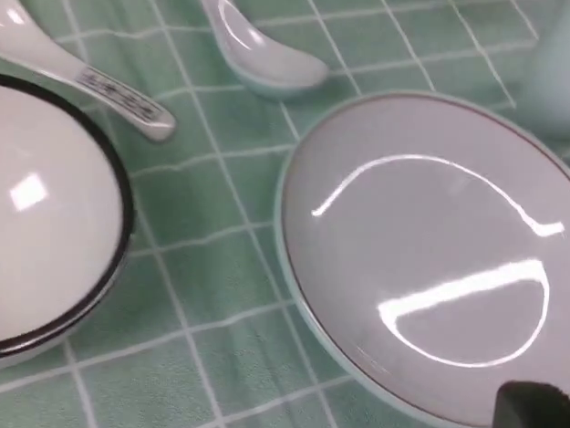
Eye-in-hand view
Depth reading at the surface at (x=488, y=200)?

43 cm.

Which lies at the greater depth: the surface at (x=540, y=411) or the surface at (x=311, y=115)?

The surface at (x=311, y=115).

depth of the surface at (x=519, y=106)

48 cm.

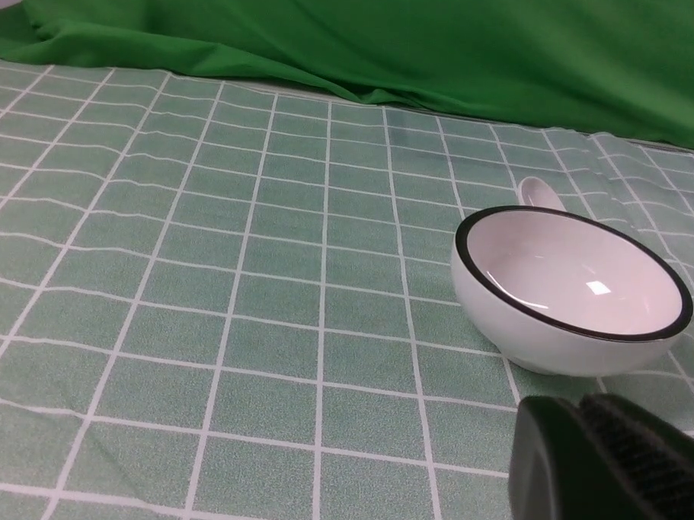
Depth reading at the surface at (x=15, y=456)?

26 cm.

Which lies at the greater depth: the surface at (x=48, y=46) or the surface at (x=10, y=196)?

The surface at (x=48, y=46).

depth of the surface at (x=678, y=172)

62 cm.

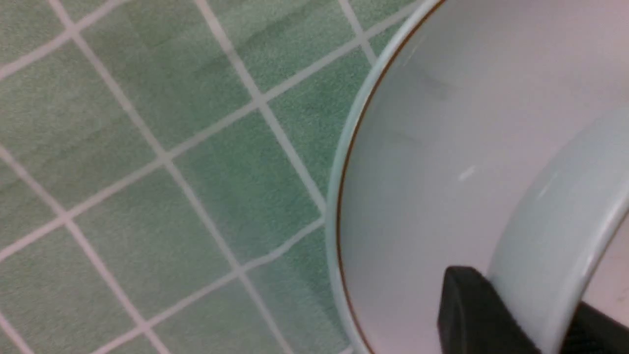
Depth reading at the surface at (x=287, y=199)?

16 cm.

depth of the surface at (x=253, y=107)

15 cm.

